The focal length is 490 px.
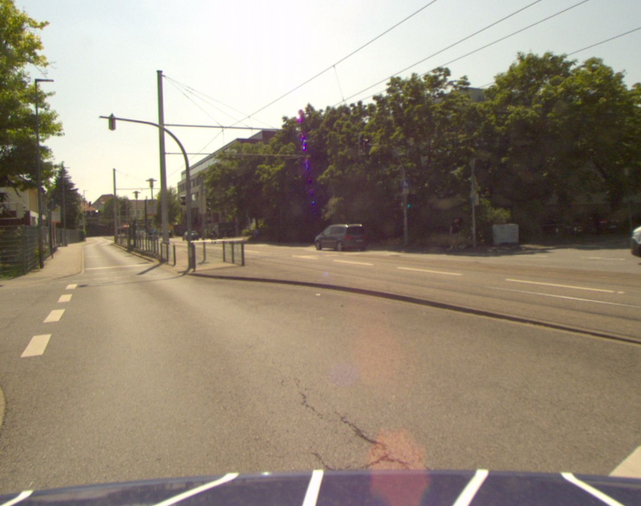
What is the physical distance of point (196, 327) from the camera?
8746 millimetres

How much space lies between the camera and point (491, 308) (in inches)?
347

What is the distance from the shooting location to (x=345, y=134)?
1447 inches

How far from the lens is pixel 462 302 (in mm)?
9788

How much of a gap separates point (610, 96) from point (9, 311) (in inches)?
1201

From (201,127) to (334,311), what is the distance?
65.5 ft

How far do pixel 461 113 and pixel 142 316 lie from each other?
2411cm

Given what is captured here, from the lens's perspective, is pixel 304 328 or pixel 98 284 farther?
pixel 98 284

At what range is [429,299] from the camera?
33.8 ft

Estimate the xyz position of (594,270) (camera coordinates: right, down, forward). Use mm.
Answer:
(8763, 555, 15627)

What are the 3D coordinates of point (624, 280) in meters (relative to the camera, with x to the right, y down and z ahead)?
(7.50, 0.67, 12.05)

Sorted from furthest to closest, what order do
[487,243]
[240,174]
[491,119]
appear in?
[240,174] > [491,119] > [487,243]

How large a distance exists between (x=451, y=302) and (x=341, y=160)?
28195 millimetres

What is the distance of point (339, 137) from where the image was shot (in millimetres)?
39160

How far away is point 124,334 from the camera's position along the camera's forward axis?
27.5ft

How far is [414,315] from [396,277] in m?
5.05

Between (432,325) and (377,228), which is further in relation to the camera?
(377,228)

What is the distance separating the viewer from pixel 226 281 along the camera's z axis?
51.5 feet

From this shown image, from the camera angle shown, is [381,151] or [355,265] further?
[381,151]

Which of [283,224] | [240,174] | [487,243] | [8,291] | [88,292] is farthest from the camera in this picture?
[240,174]

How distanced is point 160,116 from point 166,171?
9.61ft

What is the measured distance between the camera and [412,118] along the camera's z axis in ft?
91.4

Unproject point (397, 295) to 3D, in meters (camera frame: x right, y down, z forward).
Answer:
(1.71, 0.93, 10.95)
